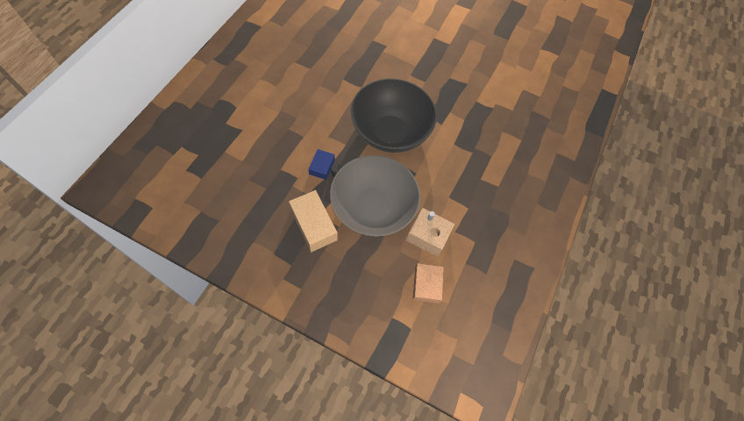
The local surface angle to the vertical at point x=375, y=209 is 90 degrees.
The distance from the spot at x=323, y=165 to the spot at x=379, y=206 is 6 inches.
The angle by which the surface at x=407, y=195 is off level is 48 degrees.
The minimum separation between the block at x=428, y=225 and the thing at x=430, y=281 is 1 inch.
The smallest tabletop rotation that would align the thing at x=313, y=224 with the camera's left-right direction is 63 degrees.
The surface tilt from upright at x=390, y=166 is 30 degrees.
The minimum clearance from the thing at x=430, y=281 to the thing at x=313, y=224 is 7 inches.
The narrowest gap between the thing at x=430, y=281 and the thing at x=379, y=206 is 3 inches.
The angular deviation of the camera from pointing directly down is 25 degrees.
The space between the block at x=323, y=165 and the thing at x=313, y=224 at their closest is 2 inches.
